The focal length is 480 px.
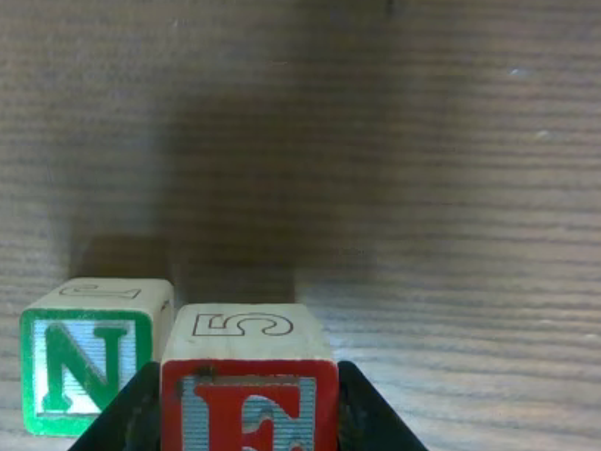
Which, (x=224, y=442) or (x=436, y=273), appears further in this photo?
(x=436, y=273)

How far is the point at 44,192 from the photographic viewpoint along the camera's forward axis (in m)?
0.122

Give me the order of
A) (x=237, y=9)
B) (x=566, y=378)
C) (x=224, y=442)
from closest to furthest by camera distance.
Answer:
(x=224, y=442) < (x=237, y=9) < (x=566, y=378)

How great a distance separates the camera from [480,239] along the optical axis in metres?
0.138

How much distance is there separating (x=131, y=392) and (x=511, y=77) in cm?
12.1

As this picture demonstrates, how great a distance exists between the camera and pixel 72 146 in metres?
0.122

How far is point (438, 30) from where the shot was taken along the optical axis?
13.0 cm

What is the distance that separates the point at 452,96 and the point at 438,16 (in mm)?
21

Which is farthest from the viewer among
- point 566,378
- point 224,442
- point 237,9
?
point 566,378

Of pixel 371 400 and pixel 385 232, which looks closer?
pixel 371 400

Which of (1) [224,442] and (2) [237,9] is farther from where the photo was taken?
(2) [237,9]

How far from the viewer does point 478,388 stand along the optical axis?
14.3cm

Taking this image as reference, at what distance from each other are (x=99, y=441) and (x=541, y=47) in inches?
5.43

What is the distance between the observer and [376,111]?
0.131 m

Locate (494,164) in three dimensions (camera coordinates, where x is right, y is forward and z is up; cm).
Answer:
(5.1, 13.6, 1.6)

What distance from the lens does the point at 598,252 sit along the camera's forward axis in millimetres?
142

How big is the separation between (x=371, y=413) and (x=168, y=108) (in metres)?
0.090

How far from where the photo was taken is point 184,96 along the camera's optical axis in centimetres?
12.4

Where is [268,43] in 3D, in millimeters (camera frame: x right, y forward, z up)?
(-9, 125, 48)

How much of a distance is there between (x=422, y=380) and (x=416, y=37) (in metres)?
0.094

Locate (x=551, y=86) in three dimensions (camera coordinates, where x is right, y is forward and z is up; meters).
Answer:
(0.066, 0.135, 0.037)

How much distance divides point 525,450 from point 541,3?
0.405 feet

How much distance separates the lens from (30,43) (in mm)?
118
